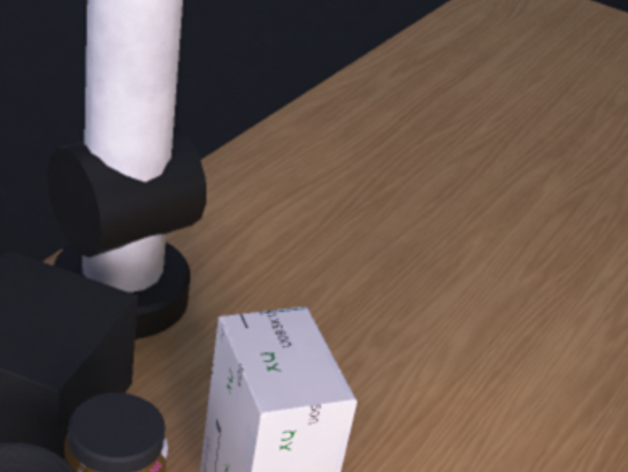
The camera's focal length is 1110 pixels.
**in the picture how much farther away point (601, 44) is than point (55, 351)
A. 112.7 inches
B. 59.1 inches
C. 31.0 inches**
C.

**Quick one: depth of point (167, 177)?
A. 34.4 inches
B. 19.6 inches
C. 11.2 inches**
A.

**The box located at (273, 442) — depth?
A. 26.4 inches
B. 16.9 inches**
A.

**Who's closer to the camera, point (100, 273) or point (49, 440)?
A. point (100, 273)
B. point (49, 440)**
B.

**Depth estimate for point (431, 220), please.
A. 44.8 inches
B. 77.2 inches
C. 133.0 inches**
A.

